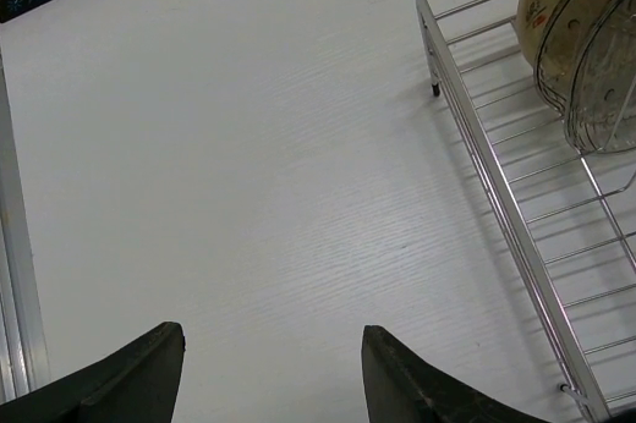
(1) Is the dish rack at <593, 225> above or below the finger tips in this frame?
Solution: Above.
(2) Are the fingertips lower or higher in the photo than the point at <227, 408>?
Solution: Higher.
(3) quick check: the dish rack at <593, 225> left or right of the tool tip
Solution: Right.
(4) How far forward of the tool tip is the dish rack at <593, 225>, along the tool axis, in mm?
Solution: 158 millimeters.
